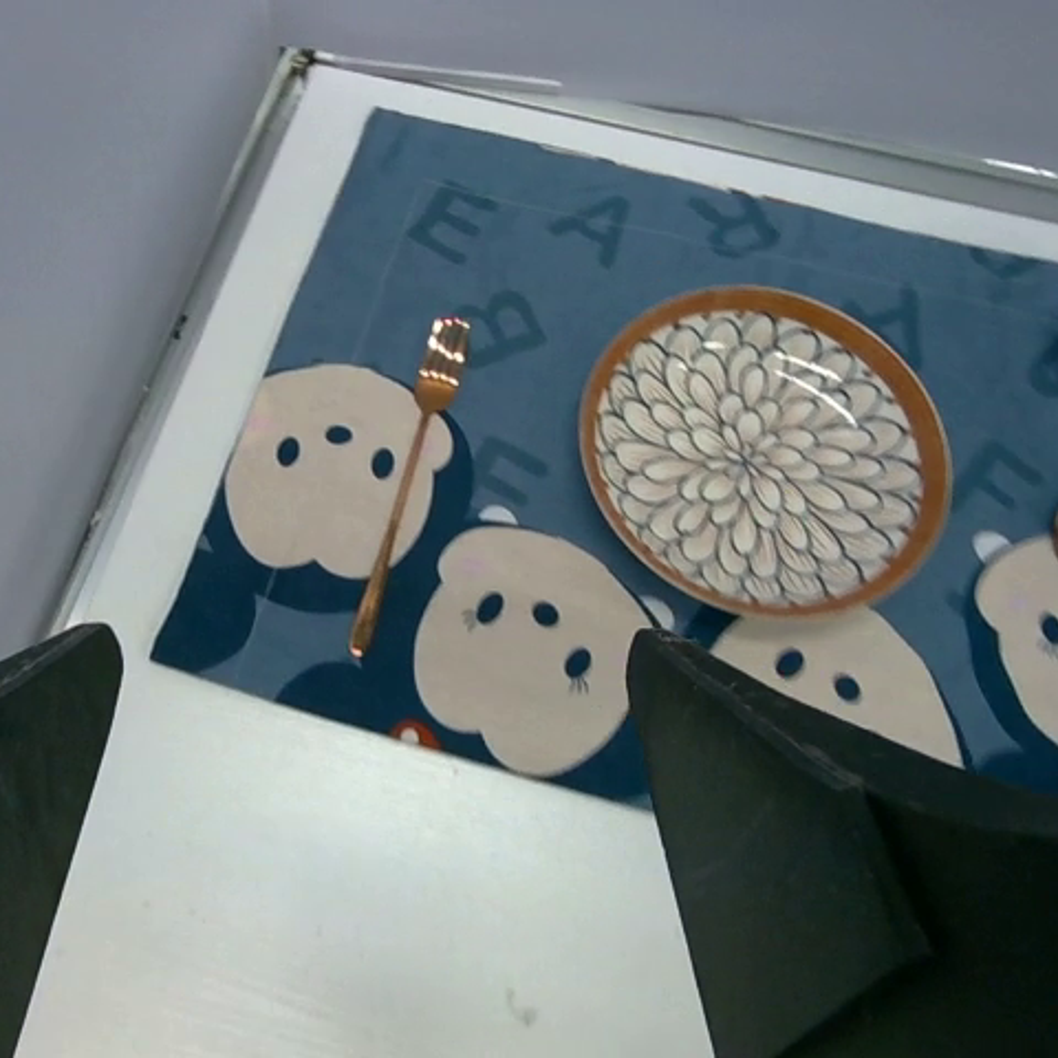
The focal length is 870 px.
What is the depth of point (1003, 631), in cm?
47.1
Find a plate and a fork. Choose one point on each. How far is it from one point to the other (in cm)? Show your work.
Plate: pixel (761, 446), depth ≈ 50.4 cm
Fork: pixel (408, 479), depth ≈ 50.4 cm
Gap in the image plane ≈ 20.8 cm
Depth gap = 50.4 - 50.4 = 0.0 cm
Total distance = √(gap in the image plane² + depth gap²) = √(20.8² + 0.0²) = 20.8 cm
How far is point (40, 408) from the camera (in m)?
0.465
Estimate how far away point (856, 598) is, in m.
0.447
